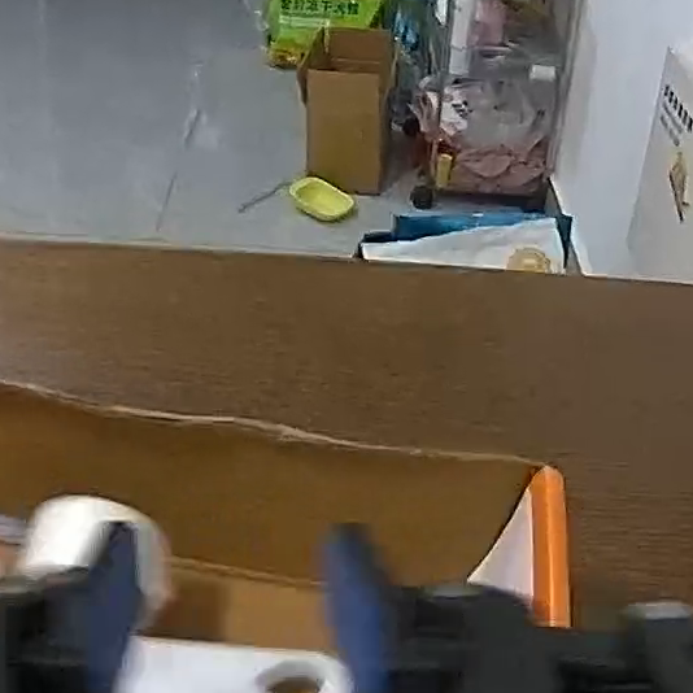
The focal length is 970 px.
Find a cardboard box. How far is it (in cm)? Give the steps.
Location: (345, 74)
Edge pixels: (305, 107), (389, 114)
Apparent size = √((389 - 305)² + (114 - 107)²) = 84 px
True size ≈ 17.5 cm
Depth = focal length × true size / apparent size = 970 × 17.5 / 84 = 202.1 cm
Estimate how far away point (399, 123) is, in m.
2.128
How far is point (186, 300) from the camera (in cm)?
44.3
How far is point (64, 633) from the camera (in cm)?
9.6
